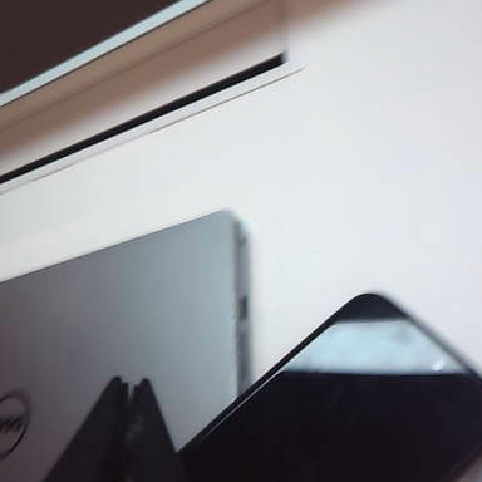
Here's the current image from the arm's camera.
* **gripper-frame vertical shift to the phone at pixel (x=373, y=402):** down 4.9 in
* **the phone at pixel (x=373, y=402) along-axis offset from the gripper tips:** 3.9 in
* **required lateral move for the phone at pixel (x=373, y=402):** right
